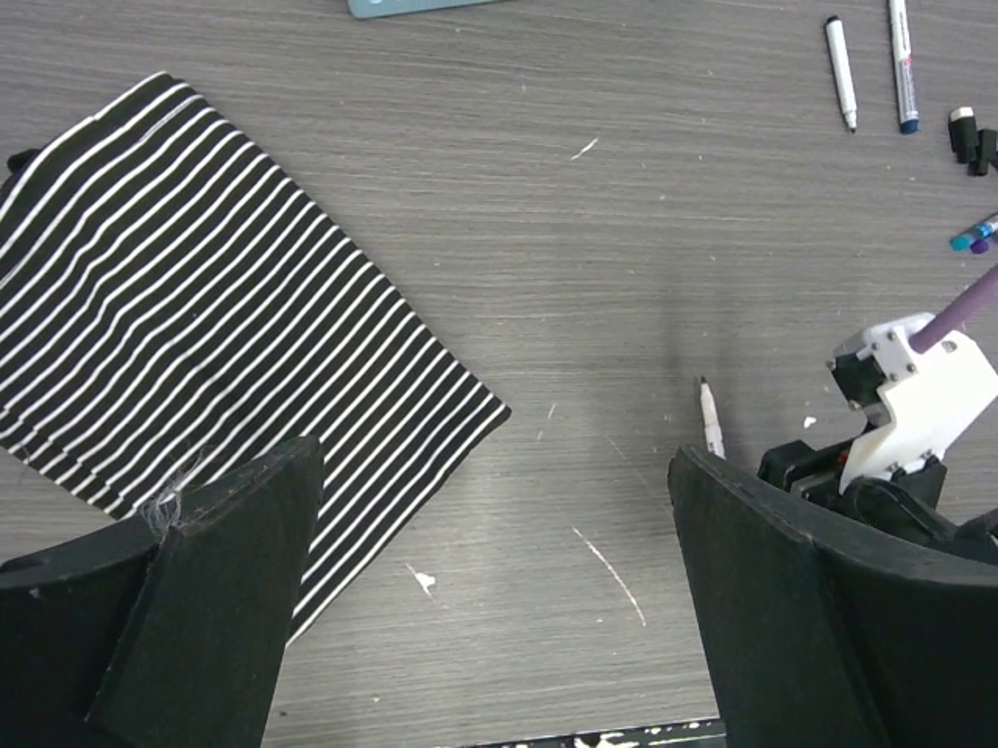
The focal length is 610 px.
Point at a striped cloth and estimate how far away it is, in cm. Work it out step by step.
Location: (192, 318)
Edge pixels: (8, 181), (387, 540)
Size in pixels = sqrt((387 - 8)^2 + (540 - 181)^2) = 522 px
Real size: about 27.4 cm
Depth = focal length * real size / size in pixels = 610 * 27.4 / 522 = 32.0 cm
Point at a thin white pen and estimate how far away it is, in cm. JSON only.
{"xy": [833, 27], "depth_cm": 43.8}
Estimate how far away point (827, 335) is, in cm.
42.6
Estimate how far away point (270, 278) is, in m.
0.348
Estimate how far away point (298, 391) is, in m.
0.349
